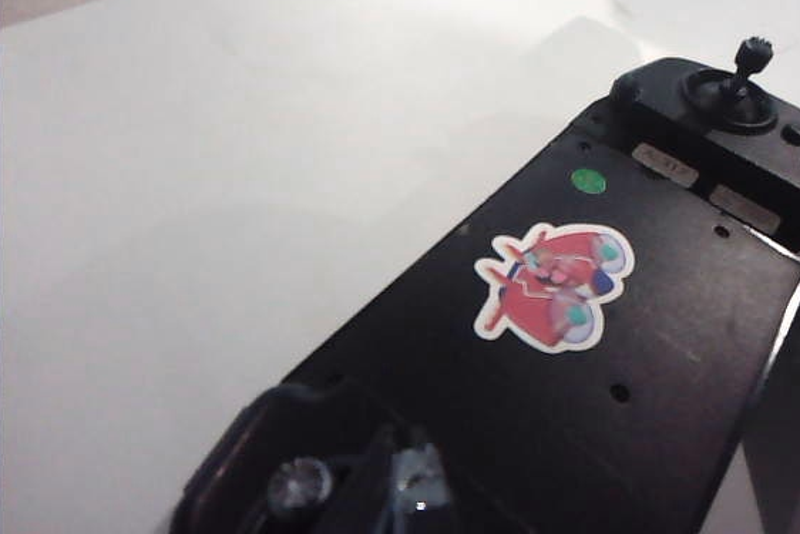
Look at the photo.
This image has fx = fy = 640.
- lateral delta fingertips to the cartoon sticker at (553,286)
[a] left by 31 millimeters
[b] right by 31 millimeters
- b
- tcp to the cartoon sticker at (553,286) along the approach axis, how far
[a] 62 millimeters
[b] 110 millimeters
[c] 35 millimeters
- a
